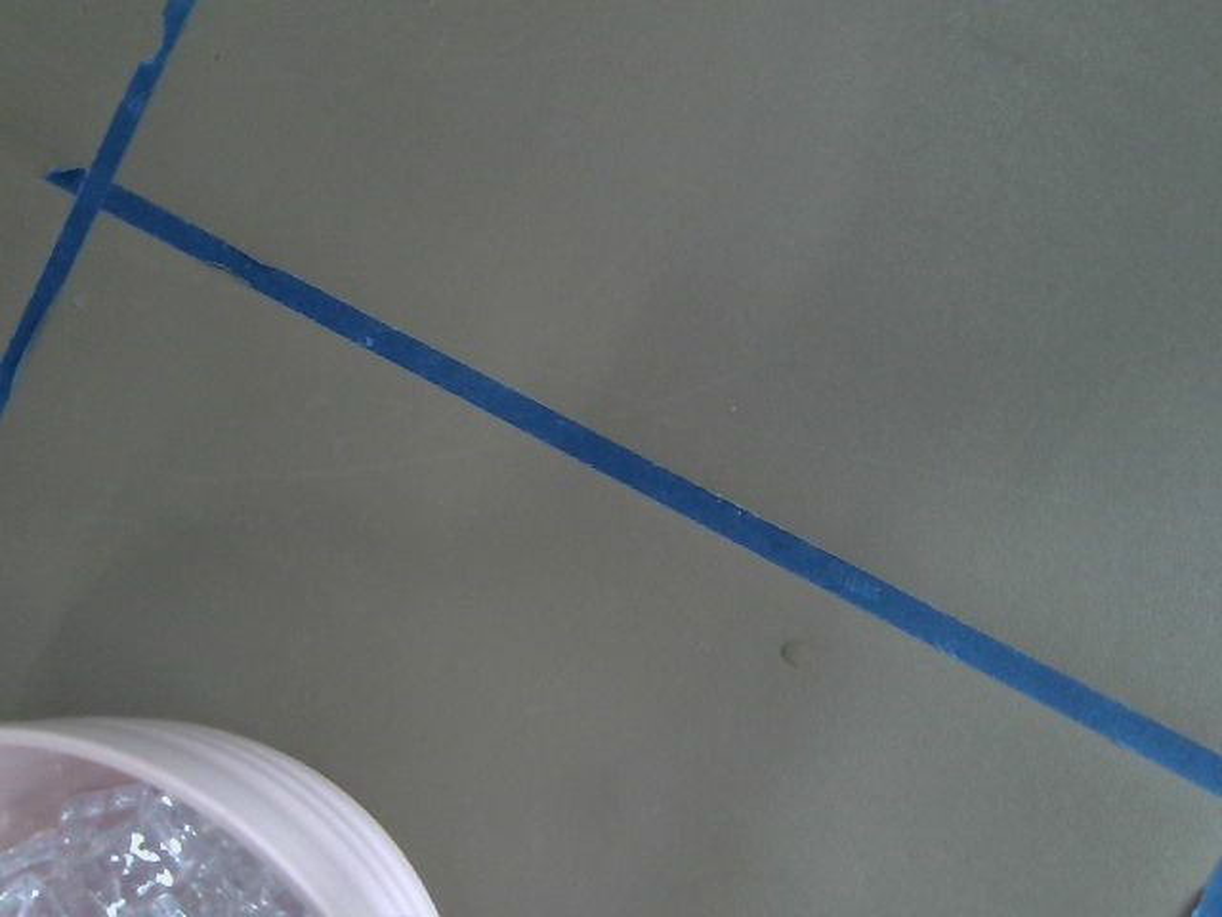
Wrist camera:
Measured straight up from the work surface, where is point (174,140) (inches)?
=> 0.0 inches.
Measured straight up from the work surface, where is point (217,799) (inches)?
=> 3.7 inches.
